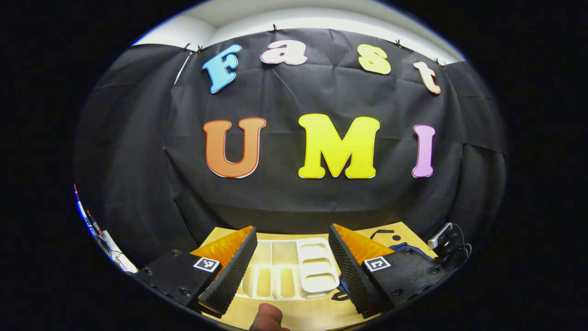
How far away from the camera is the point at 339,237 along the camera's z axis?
111 mm

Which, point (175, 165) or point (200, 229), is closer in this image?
point (175, 165)

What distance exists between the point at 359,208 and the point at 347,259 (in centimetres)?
61.9

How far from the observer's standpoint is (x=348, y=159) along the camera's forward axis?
595mm

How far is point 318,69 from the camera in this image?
1.752 ft

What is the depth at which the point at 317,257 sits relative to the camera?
33.4 cm

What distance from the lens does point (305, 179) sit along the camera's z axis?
623 millimetres

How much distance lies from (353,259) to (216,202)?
74.5 cm

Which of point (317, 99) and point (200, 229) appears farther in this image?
point (200, 229)

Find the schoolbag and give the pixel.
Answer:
[400, 246]

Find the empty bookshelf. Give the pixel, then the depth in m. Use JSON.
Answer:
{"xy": [294, 273], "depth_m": 0.400}

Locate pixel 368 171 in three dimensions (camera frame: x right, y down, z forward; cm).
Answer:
(33.3, 2.2, 58.9)

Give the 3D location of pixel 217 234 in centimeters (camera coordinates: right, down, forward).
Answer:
(-39.9, 39.7, 61.0)

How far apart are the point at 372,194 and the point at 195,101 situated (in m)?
1.04

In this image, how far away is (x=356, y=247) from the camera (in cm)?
9.1

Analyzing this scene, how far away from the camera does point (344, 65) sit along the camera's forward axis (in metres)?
0.51

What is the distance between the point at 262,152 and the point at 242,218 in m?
0.39

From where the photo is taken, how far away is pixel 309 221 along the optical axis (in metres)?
0.66
